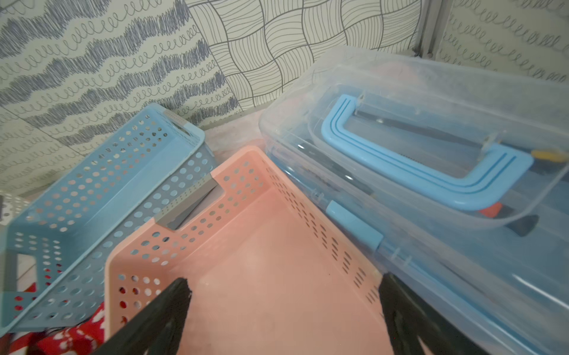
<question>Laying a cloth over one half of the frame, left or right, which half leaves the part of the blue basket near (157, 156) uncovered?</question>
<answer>Right.</answer>
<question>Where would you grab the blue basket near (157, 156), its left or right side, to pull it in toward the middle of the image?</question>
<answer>Right.</answer>
